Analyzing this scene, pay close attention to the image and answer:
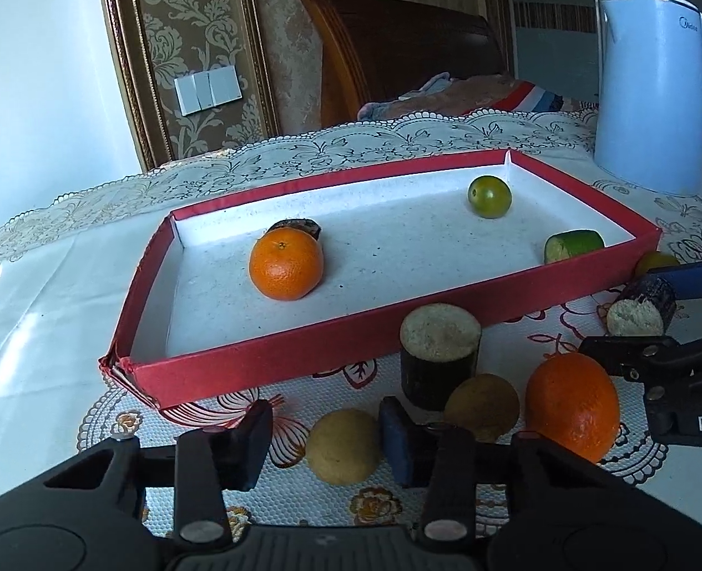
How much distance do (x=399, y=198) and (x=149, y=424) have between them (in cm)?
26.7

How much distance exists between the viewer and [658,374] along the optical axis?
117mm

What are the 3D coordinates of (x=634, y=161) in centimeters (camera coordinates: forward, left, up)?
(37.1, -31.8, 14.2)

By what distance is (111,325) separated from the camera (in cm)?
24.3

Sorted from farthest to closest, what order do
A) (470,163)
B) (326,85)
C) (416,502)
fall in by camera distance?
1. (326,85)
2. (470,163)
3. (416,502)

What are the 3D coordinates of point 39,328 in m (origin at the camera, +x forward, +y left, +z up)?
(0.248, 0.234, -0.029)

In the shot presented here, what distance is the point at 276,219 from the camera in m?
0.34

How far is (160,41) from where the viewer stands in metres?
0.70

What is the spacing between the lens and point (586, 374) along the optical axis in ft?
0.42

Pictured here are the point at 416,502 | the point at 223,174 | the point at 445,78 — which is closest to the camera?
the point at 416,502

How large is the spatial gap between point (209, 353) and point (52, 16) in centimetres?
84.1

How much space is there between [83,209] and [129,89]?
345 millimetres

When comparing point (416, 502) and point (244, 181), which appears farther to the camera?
point (244, 181)

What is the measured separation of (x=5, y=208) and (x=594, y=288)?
918mm

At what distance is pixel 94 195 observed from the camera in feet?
1.75

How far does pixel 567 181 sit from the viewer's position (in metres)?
0.30

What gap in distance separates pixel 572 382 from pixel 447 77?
5.675ft

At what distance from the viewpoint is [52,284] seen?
30.7 cm

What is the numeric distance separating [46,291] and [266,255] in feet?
0.77

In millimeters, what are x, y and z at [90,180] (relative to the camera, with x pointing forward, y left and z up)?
(720, 532, 226)

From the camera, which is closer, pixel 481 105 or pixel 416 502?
pixel 416 502

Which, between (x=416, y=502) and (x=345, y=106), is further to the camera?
(x=345, y=106)

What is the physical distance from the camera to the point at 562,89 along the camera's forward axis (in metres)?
2.92
